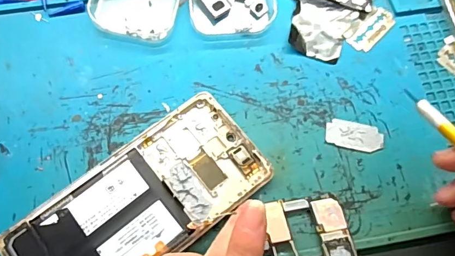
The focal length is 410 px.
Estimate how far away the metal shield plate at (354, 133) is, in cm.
27.8
